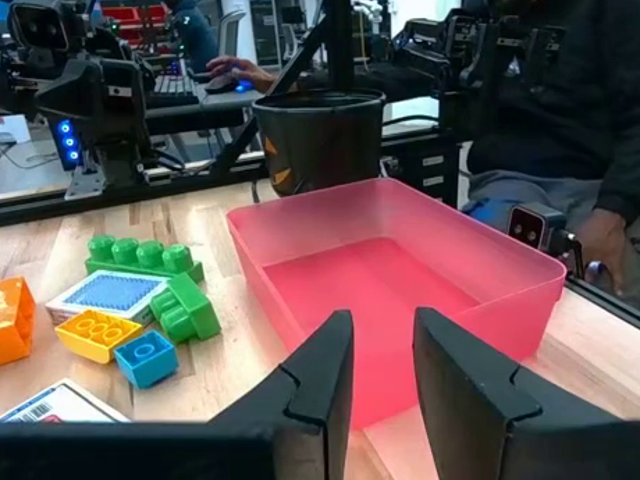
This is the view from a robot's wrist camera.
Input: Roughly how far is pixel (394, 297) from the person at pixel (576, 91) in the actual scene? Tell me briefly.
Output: I'd say 54.3 centimetres.
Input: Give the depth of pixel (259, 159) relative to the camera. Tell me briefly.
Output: About 75.3 centimetres from the camera.
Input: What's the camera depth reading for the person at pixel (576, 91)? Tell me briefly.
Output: Roughly 70.4 centimetres from the viewpoint.
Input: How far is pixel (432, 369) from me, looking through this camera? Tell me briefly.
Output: I'd say 8.5 centimetres.
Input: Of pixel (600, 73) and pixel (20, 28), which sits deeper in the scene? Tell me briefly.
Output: I'd go with pixel (600, 73).
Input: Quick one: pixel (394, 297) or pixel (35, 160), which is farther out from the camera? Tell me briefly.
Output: Pixel (35, 160) is further away.
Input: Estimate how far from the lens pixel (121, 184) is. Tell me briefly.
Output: Roughly 68.9 centimetres.
